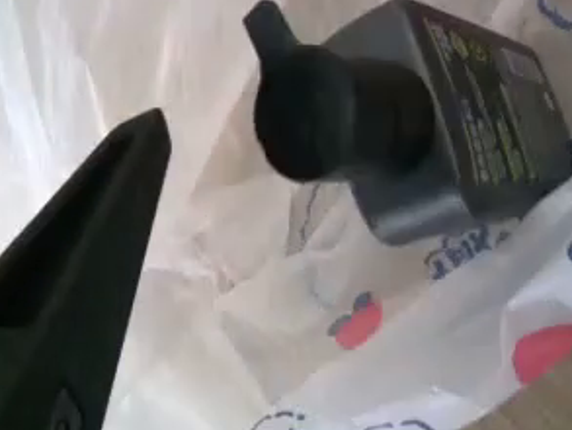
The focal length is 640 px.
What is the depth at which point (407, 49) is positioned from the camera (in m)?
0.152

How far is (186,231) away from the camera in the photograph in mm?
320

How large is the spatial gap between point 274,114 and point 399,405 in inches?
3.59

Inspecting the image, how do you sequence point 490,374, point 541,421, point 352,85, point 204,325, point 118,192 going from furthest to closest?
point 204,325 > point 541,421 > point 490,374 > point 352,85 > point 118,192

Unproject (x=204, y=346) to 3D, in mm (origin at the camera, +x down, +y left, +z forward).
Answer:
(59, 35, 300)

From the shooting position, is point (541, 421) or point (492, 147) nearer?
point (492, 147)

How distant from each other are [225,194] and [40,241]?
232 millimetres

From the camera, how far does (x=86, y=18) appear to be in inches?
9.87

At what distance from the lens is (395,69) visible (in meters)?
0.146

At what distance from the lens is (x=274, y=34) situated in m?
0.145

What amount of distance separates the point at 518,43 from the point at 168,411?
0.659 ft

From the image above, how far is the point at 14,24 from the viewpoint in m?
0.226

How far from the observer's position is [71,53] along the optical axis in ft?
0.829

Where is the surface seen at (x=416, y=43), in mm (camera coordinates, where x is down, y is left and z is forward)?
(-42, -32, 152)

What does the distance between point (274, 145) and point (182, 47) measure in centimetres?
16.3

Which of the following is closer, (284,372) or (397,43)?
(397,43)

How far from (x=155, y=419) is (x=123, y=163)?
192 mm

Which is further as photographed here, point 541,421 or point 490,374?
point 541,421

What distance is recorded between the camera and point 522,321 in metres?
0.156

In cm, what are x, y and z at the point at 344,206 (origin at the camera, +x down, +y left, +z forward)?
(-0.4, -2.8, 29.5)

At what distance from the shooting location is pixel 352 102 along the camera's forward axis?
13.1 cm

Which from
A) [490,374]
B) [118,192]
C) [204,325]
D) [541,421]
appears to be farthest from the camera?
[204,325]

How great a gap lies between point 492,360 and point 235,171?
0.188m
